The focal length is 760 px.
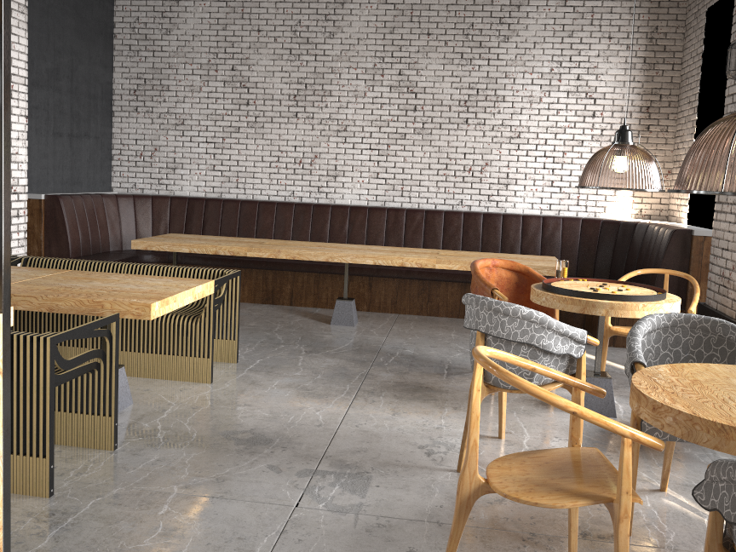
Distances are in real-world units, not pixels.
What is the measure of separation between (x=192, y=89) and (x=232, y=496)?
6.90m

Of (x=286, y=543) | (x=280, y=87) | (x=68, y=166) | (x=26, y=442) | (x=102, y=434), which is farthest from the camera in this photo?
(x=280, y=87)

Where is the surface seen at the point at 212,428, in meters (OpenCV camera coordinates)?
(-0.89, 0.88, 4.34)

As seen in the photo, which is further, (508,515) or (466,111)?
(466,111)

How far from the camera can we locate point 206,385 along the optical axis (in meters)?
5.20

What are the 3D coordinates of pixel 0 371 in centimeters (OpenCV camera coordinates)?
(-105, 27, 216)

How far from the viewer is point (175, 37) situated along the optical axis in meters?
9.25

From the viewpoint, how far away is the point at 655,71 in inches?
337

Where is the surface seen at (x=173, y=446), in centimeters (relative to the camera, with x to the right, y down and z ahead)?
(-104, 91, 403)

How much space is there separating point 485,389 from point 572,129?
5.66 m

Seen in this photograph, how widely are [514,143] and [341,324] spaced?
3.16m

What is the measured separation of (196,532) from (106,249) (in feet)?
19.7

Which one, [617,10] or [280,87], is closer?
[617,10]

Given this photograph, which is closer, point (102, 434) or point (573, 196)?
point (102, 434)

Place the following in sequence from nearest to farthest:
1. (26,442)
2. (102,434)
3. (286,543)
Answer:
(286,543) → (26,442) → (102,434)

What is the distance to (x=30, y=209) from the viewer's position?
770 cm

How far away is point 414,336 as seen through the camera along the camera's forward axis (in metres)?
7.19

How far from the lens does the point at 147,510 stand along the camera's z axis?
328 centimetres

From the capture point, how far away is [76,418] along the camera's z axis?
394cm

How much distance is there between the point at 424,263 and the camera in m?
6.97

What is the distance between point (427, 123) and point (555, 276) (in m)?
4.18

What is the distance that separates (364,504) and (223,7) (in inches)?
289

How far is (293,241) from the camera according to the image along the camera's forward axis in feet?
26.4
